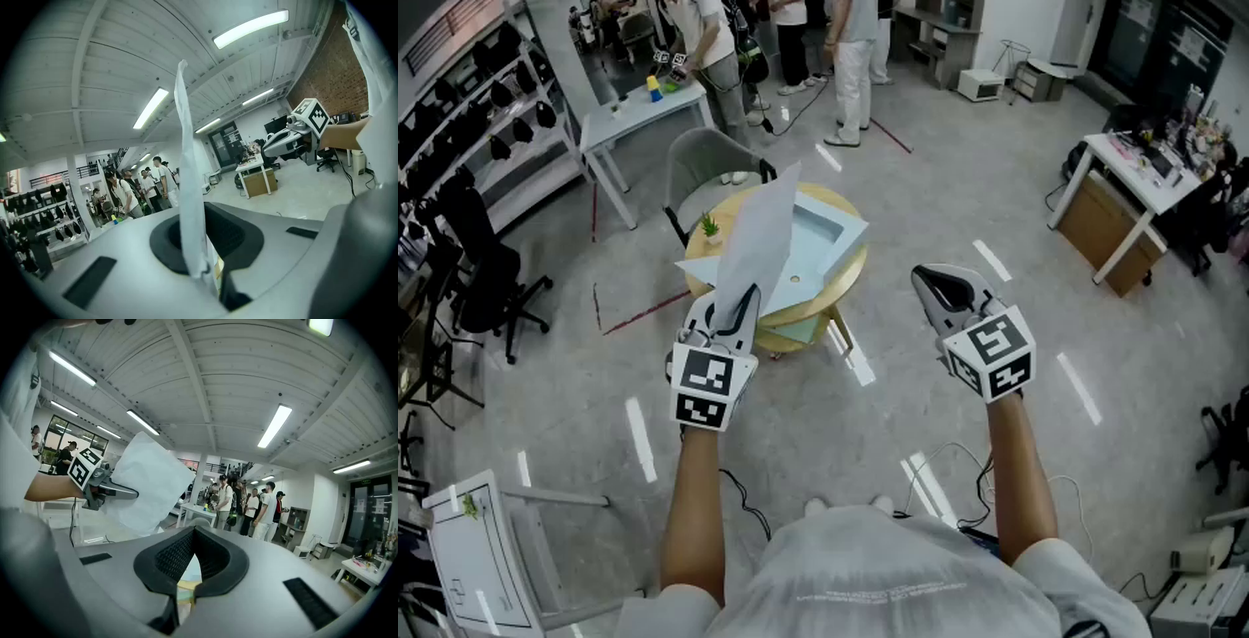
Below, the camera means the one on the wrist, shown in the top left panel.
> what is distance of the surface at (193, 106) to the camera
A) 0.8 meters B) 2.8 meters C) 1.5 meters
B) 2.8 meters
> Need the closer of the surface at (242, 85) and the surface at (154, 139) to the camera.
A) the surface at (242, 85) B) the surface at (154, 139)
A) the surface at (242, 85)
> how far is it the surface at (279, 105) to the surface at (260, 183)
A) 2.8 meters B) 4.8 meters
B) 4.8 meters
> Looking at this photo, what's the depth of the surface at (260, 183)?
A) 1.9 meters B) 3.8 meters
A) 1.9 meters
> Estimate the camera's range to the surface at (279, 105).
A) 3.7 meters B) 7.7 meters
A) 3.7 meters
